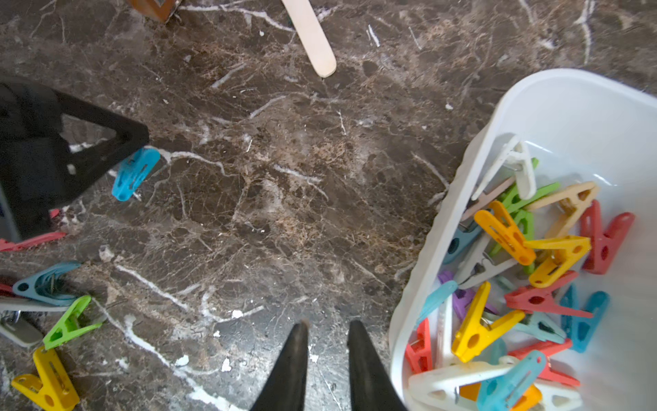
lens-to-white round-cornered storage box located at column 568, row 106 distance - 6.6 inches
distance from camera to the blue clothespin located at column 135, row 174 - 8.2 inches
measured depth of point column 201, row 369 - 7.8 inches
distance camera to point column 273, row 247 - 8.3 inches
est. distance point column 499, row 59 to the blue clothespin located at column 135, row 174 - 14.2 inches
